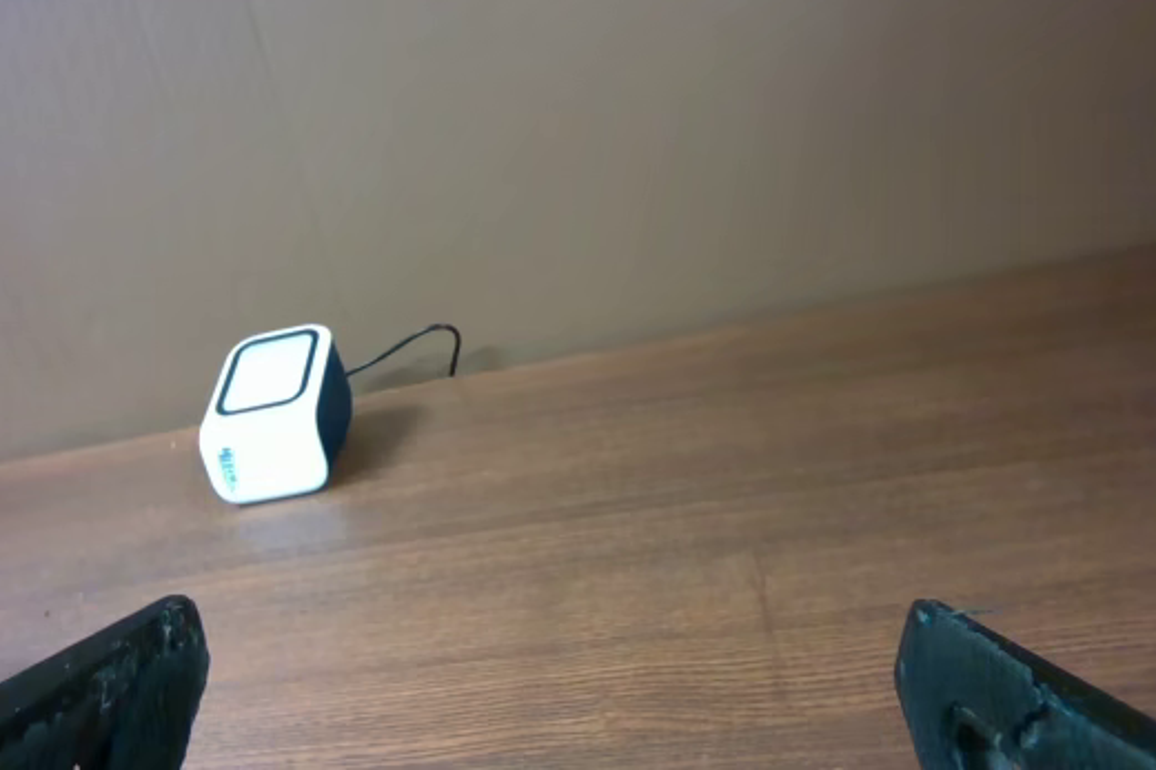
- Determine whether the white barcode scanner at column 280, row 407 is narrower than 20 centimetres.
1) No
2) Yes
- 2)
